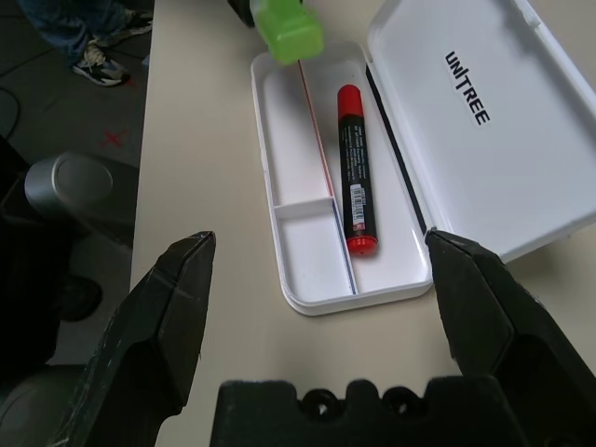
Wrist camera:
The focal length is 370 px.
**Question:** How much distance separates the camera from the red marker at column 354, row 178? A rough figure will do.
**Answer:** 9 in

